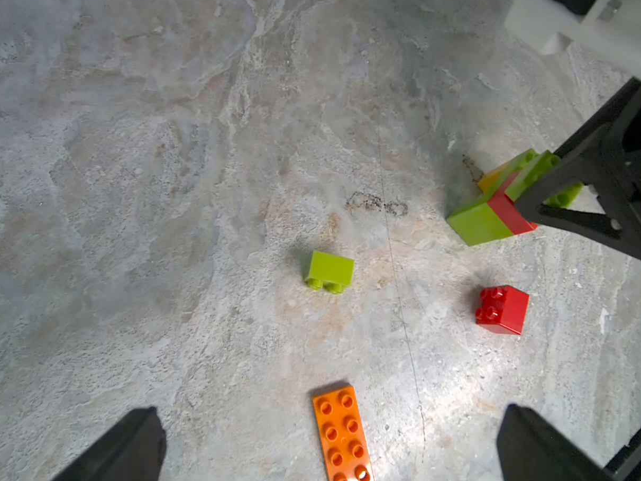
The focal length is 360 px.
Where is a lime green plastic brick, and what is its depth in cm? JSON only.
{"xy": [329, 274], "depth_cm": 25.9}
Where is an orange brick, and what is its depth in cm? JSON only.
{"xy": [340, 426], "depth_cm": 25.8}
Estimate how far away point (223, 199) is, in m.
0.29
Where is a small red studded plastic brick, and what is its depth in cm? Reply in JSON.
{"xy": [502, 310], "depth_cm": 27.8}
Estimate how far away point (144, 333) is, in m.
0.26
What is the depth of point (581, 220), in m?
0.22
